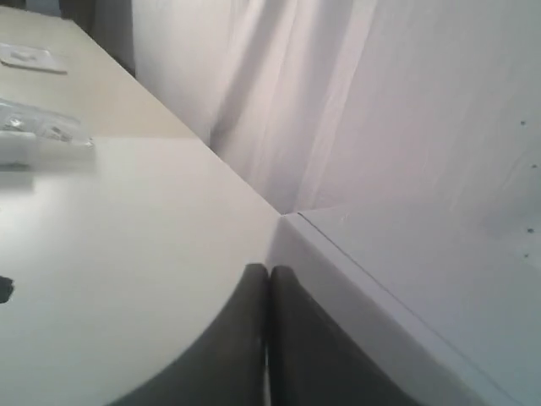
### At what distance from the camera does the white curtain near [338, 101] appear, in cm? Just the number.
93.9

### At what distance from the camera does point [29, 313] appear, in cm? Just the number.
57.7

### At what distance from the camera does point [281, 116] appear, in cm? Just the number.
107.8

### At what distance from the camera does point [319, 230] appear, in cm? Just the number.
49.9

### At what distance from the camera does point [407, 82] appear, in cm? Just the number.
81.6

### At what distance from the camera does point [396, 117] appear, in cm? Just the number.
83.8

